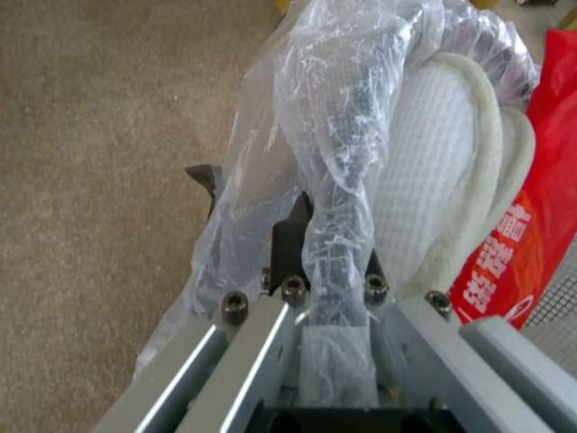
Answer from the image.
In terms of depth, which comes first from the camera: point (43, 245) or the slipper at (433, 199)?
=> The slipper at (433, 199), by the look of it.
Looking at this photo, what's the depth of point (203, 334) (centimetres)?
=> I'd estimate 8.3 cm.
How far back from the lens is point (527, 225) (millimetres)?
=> 144 mm.
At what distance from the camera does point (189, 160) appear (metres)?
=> Maybe 0.451 m.
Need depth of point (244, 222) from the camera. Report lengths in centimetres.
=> Somewhere near 14.5 cm.
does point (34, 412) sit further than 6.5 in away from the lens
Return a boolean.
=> true
